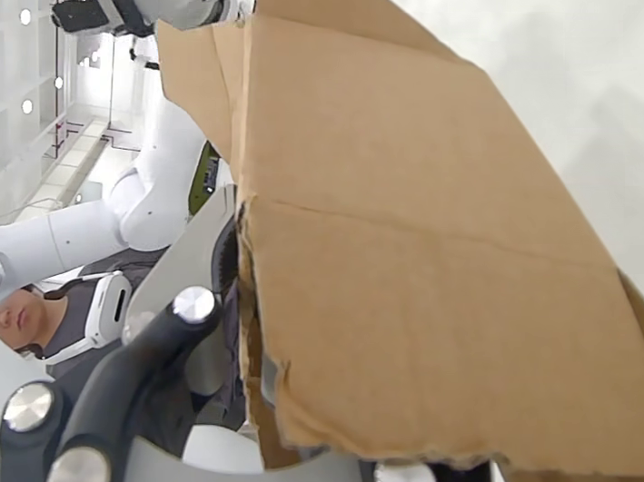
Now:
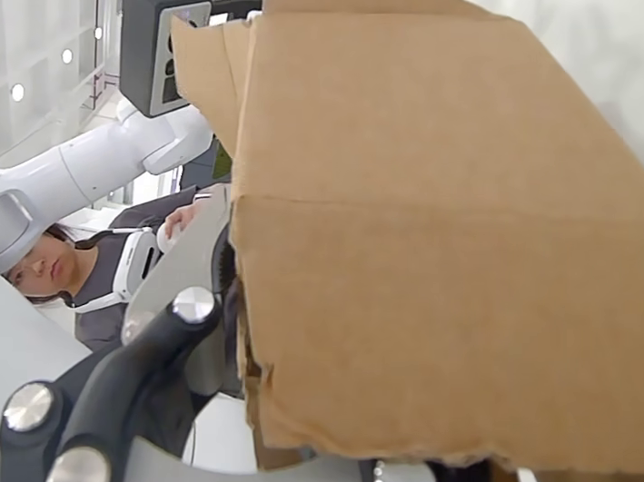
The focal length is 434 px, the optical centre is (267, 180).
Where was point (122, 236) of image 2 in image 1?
[92, 282]
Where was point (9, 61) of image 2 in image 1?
out of view
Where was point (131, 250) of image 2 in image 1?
[102, 293]
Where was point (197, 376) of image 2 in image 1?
on the gripper
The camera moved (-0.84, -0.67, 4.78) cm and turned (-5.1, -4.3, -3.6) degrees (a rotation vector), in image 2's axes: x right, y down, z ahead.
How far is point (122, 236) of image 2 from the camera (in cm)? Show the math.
Match in image 1: (92, 282)
Lens distortion: small
Without the rotation = (92, 282) rotated by (5.1, 4.3, 3.6) degrees = (127, 230)
Disparity in y = 230 - 236 = -6 px, too small to triangulate
Estimated depth: about 97.8 cm
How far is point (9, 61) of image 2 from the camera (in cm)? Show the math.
Match in image 1: out of view, so can't triangulate
Estimated depth: about 542.2 cm
